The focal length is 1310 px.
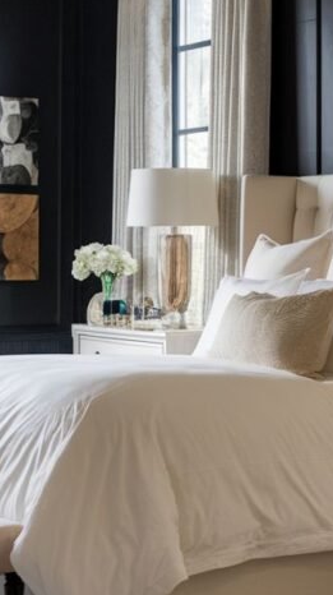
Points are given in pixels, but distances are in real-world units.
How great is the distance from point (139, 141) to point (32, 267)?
1.03m

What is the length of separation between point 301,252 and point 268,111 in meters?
1.06

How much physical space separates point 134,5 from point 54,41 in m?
0.76

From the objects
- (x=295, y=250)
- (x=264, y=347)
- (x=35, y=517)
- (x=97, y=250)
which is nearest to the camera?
(x=35, y=517)

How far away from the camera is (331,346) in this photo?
166 inches

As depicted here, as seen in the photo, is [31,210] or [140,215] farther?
[31,210]

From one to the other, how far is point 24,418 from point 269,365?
867mm

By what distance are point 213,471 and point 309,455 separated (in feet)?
1.11

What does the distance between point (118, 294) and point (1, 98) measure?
128cm

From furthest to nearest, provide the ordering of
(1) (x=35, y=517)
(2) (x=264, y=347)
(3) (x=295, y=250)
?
(3) (x=295, y=250) → (2) (x=264, y=347) → (1) (x=35, y=517)

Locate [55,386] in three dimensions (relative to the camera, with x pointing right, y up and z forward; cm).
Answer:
(-31, -25, 366)

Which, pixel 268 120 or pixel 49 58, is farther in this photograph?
pixel 49 58

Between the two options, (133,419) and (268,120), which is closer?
(133,419)

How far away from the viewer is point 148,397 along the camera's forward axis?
3.51 m

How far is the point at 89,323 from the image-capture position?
6.39 m

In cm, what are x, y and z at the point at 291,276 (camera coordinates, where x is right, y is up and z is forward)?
(44, 7, 463)

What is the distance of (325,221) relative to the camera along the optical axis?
17.8 ft

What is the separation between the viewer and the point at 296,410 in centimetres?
373

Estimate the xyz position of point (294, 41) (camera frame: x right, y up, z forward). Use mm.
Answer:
(564, 1131, 5773)

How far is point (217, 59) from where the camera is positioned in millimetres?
6069

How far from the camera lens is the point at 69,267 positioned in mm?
7368

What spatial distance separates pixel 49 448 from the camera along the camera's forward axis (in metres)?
3.44

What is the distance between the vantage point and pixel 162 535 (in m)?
3.33
